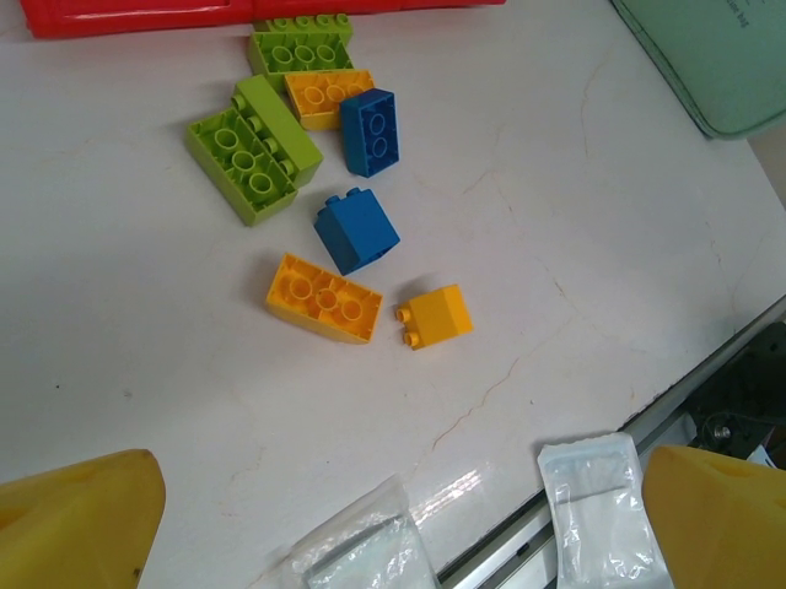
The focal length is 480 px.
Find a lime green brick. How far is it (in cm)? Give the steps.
Position in the image: (263, 109)
Edges: (262, 140), (294, 117)
Size in pixels = √((294 − 262)² + (140 − 117)²) = 39 px
Physical size ≈ 2.3 cm
Depth = focal length × physical size / size in pixels = 480 × 2.3 / 39 = 28.3 cm
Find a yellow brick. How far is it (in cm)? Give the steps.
Position in the image: (310, 297)
Edges: (274, 281), (375, 325)
Size in pixels = √((375 − 274)² + (325 − 281)²) = 110 px
Physical size ≈ 6.3 cm
Depth = focal length × physical size / size in pixels = 480 × 6.3 / 110 = 27.5 cm
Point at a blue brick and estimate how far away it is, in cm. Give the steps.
Position in the image: (356, 232)
Edges: (335, 195), (372, 260)
Size in pixels = √((372 − 335)² + (260 − 195)²) = 75 px
Physical size ≈ 4.7 cm
Depth = focal length × physical size / size in pixels = 480 × 4.7 / 75 = 30.1 cm
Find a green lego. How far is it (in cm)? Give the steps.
Position in the image: (276, 54)
Edges: (249, 61), (350, 61)
Size in pixels = 350 − 249 = 101 px
Physical size ≈ 6.7 cm
Depth = focal length × physical size / size in pixels = 480 × 6.7 / 101 = 31.8 cm
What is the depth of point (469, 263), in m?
0.356
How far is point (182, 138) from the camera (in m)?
0.287
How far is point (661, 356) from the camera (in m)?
0.423
